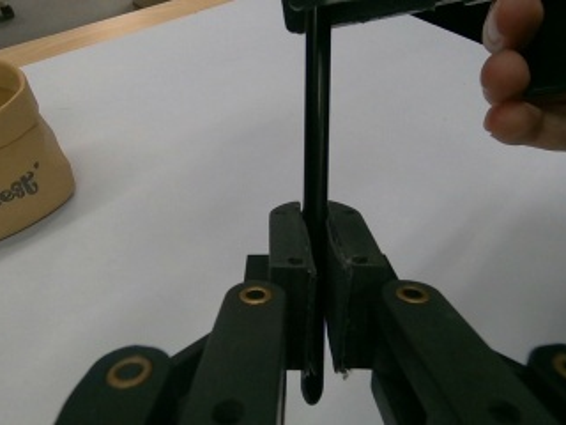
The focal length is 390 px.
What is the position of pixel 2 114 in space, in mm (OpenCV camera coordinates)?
(-140, -49, 187)

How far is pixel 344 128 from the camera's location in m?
0.31

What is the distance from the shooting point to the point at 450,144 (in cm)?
29.9

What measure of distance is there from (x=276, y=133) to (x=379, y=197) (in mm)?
96

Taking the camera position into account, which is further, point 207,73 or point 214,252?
point 207,73

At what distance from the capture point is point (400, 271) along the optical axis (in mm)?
223

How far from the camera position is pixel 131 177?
0.26 metres

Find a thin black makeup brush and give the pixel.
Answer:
[315,133]

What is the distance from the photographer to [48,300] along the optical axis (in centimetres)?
20.3

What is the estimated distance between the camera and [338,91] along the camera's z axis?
342 mm

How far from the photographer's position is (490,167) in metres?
0.28

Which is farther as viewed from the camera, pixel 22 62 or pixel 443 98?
pixel 22 62

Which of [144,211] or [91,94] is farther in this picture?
[91,94]

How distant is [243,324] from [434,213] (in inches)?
8.53

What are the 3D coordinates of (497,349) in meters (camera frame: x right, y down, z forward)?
(0.108, 0.069, 0.195)

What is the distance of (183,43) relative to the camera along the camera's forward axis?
0.39 m

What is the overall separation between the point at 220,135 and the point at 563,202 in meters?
0.25

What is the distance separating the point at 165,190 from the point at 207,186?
0.03 metres
